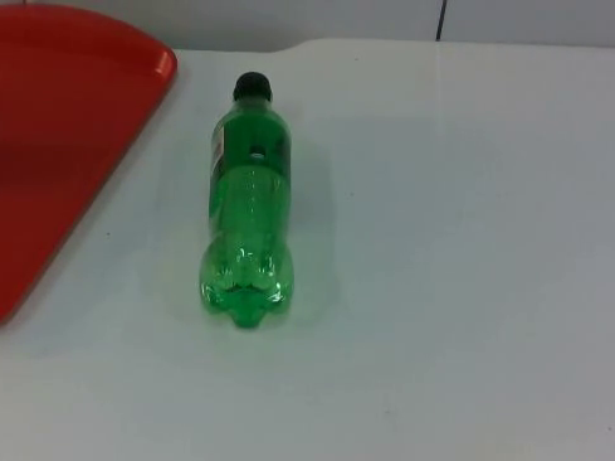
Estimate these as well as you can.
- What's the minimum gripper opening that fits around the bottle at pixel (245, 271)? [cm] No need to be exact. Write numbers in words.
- six centimetres
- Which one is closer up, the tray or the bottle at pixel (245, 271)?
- the bottle
